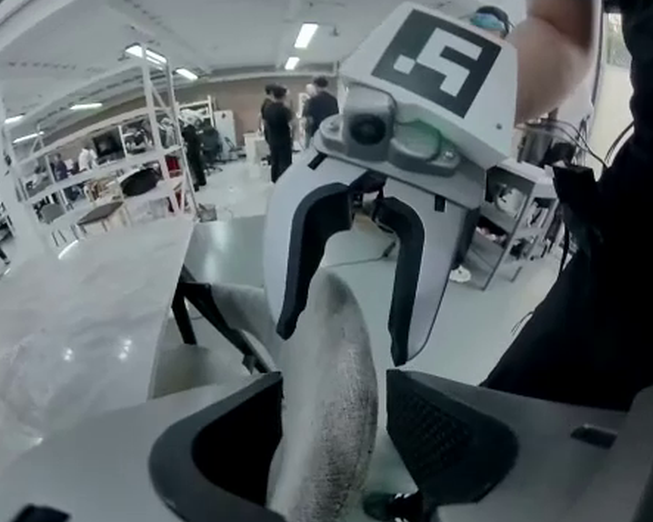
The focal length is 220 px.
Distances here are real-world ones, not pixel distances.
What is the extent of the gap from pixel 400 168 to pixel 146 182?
275.9cm

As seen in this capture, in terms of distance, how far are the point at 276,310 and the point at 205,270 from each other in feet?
5.245

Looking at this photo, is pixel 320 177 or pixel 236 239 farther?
pixel 236 239

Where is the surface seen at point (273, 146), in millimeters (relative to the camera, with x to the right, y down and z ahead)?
(-818, -1751, 3153)

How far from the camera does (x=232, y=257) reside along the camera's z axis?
1.623 meters

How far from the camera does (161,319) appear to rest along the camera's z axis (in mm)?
235

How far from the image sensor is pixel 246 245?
1743 millimetres

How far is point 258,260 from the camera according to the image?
158.5 centimetres

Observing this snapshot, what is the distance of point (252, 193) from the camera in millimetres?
3555

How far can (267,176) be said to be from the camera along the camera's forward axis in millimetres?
4355

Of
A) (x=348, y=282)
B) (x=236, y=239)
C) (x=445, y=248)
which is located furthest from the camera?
(x=236, y=239)

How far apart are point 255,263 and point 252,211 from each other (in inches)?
64.82

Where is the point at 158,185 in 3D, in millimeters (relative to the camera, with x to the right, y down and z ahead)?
(-1850, -837, 2059)

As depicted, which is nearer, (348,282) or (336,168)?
(336,168)

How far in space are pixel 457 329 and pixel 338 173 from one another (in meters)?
1.225

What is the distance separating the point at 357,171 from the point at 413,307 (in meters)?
0.088

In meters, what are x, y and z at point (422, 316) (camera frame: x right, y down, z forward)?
(0.056, 0.033, 0.122)

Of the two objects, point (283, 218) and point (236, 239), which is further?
point (236, 239)

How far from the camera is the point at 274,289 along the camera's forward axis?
0.128m

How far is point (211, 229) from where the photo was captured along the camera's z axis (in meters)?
1.993

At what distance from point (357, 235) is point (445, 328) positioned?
1.039 m

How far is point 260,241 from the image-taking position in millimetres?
1800

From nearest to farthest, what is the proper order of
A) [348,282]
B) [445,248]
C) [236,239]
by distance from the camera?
[445,248] < [348,282] < [236,239]
